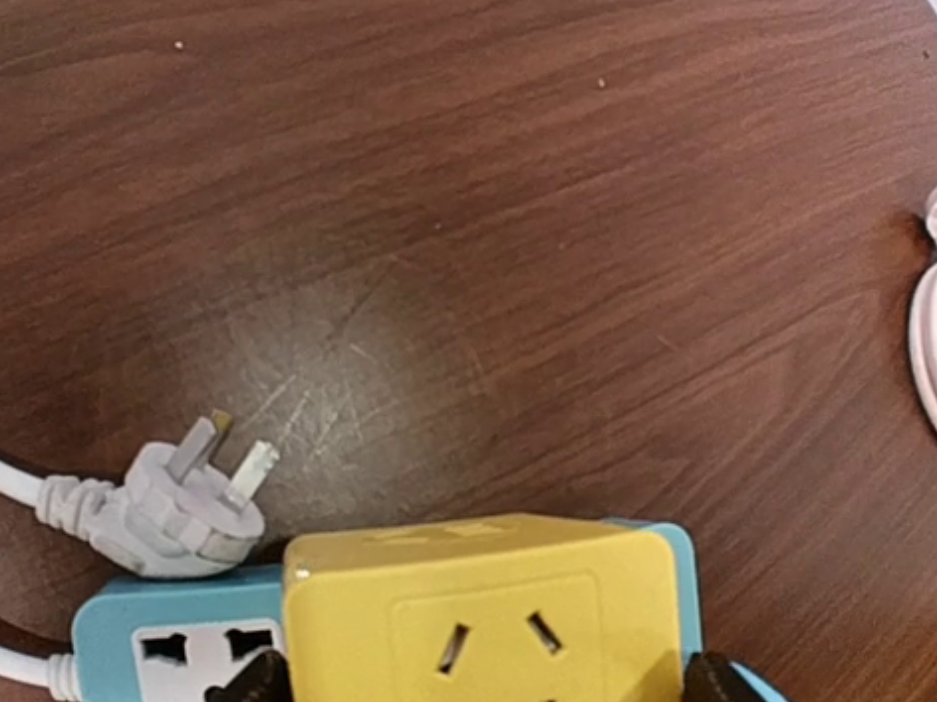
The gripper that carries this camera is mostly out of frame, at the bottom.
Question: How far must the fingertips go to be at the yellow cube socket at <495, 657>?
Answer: 1.4 cm.

